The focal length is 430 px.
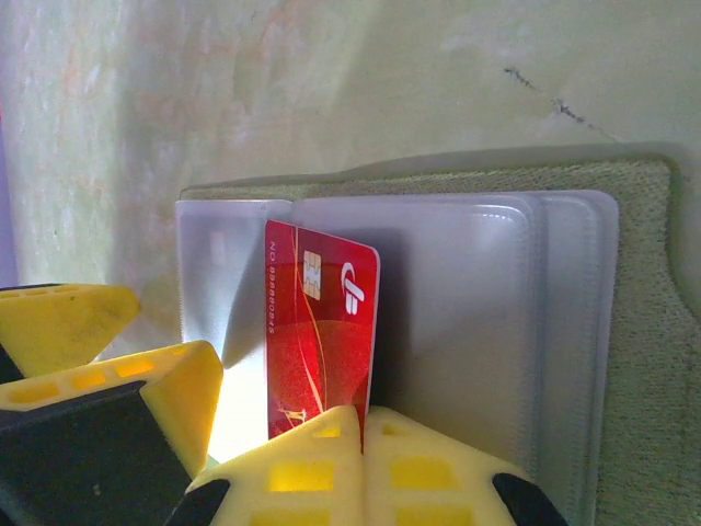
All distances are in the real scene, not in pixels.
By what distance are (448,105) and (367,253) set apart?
0.035 metres

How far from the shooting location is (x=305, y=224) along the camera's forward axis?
12.0cm

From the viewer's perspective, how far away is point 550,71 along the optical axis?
74 millimetres

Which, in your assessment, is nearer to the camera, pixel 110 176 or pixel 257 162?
pixel 257 162

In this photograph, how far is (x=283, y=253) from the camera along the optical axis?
0.118 meters

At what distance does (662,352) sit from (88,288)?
226 millimetres

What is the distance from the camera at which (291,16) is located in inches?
4.65

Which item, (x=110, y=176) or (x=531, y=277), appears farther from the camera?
(x=110, y=176)

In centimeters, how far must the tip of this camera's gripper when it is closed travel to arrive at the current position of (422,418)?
1.5

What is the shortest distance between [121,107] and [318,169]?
151 mm

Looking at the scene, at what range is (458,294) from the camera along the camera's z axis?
89 millimetres

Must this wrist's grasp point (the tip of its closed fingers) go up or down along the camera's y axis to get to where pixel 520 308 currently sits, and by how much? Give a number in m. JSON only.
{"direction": "up", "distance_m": 0.028}

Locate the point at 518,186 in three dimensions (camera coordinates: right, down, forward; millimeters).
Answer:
(31, -14, 80)

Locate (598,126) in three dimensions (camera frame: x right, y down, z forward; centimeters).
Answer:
(4.0, -2.3, 7.0)

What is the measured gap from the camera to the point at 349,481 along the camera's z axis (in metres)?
0.063

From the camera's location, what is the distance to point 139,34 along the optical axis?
0.615 feet

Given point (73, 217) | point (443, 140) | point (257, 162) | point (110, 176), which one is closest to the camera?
point (443, 140)

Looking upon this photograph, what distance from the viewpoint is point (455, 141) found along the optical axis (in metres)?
0.088

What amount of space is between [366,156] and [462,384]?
57 mm

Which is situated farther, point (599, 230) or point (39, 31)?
point (39, 31)

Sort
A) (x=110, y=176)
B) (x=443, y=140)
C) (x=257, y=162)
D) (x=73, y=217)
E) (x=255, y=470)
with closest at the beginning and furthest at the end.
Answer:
(x=255, y=470) → (x=443, y=140) → (x=257, y=162) → (x=110, y=176) → (x=73, y=217)

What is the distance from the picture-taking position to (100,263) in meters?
0.256

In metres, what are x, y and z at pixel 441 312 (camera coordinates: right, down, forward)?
(0.019, 0.011, 0.092)

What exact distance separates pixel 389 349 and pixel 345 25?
8.0cm

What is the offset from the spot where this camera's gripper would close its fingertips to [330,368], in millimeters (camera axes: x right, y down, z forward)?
(-7, -11, 10)

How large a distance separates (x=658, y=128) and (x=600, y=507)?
0.212 ft

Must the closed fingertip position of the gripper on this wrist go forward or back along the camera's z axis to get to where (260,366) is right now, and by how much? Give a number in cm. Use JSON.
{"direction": "forward", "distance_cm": 5.0}
